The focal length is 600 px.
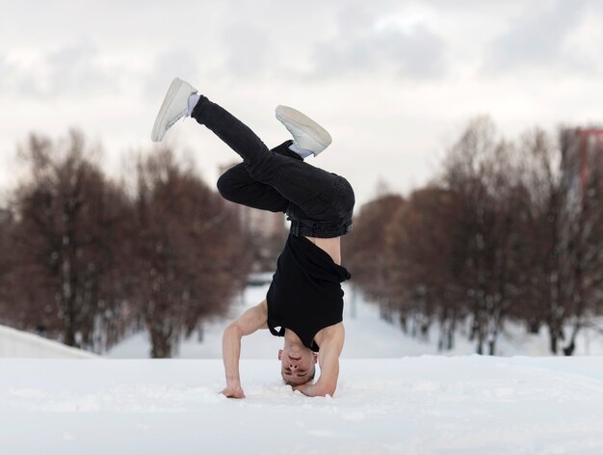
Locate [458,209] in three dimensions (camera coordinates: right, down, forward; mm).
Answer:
(6214, -703, 23781)

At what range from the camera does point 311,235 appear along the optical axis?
156 inches

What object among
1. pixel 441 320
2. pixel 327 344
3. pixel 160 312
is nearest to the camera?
pixel 327 344

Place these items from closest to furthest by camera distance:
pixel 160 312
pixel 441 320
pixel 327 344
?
pixel 327 344, pixel 160 312, pixel 441 320

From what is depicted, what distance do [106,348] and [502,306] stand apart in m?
17.7

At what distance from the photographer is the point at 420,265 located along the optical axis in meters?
26.6

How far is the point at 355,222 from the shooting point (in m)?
65.3

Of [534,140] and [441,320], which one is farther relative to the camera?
[441,320]

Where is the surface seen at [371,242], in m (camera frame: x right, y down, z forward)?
(5.65, 1.21, 48.72)

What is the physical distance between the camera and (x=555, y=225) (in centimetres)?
2212

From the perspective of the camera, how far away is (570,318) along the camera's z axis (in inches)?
894

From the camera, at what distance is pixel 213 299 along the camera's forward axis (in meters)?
25.0

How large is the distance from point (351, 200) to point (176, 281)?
19.8m

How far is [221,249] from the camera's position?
28.7 m

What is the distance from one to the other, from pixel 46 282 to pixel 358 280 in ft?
89.5

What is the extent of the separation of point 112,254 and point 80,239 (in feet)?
4.98

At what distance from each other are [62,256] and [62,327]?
8.74ft

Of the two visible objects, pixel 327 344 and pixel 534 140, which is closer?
pixel 327 344

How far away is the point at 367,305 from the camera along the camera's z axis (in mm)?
62625

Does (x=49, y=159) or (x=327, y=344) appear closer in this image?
(x=327, y=344)

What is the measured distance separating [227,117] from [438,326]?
3743cm

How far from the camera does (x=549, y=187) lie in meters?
22.6

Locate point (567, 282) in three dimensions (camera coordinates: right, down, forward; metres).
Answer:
(9.74, 2.03, 22.05)
